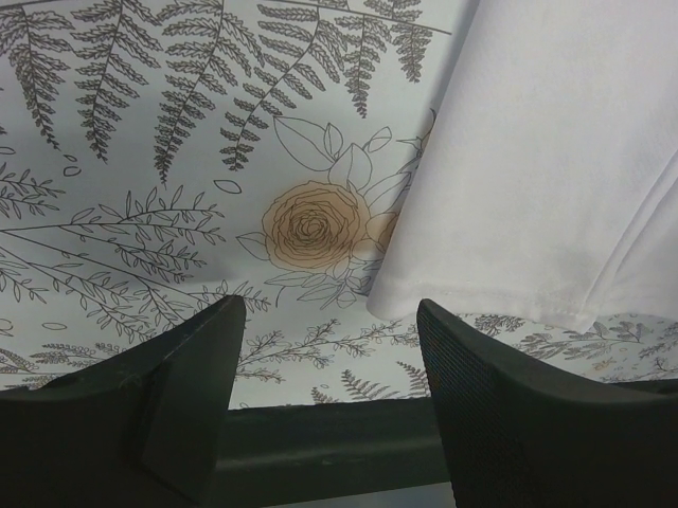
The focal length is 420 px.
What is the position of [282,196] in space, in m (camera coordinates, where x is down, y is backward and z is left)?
(-0.021, -0.144, 0.017)

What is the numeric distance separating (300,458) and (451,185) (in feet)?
0.649

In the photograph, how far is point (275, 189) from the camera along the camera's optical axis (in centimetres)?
14.2

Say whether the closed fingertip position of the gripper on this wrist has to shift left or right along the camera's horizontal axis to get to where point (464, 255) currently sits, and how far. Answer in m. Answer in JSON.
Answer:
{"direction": "right", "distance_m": 0.060}

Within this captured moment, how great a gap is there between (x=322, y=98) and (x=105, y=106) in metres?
0.062

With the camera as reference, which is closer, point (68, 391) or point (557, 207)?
point (68, 391)

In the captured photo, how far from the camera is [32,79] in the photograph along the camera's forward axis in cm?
10.7

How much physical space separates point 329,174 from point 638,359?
26.7 centimetres

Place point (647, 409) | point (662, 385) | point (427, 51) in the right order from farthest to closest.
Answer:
point (662, 385) > point (427, 51) > point (647, 409)

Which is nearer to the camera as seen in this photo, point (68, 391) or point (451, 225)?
point (68, 391)

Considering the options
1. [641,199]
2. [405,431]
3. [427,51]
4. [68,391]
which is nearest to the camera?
[68,391]

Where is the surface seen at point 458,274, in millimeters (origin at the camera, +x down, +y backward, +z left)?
(8, -188, -58)

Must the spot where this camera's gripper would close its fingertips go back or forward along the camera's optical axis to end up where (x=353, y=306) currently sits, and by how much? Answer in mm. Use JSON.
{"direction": "forward", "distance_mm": 37}

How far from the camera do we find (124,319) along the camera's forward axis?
16.3 centimetres

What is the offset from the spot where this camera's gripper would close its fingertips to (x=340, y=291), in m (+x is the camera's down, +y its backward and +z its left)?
(-0.004, -0.029, -0.006)

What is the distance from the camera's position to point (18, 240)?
13.4cm

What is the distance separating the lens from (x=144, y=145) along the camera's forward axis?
0.406 ft

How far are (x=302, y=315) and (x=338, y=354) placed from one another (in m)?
0.035

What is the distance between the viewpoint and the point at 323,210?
15.1 centimetres

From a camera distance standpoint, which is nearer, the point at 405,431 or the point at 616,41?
the point at 616,41

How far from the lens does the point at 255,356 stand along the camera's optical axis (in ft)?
0.633

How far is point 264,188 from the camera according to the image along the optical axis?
0.464ft

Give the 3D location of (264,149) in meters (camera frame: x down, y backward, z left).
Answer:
(-0.035, -0.133, 0.021)

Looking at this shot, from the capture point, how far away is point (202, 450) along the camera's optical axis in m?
0.107

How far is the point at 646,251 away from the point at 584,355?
0.084 m

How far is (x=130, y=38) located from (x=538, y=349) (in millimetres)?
248

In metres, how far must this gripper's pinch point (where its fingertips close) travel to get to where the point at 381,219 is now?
0.040
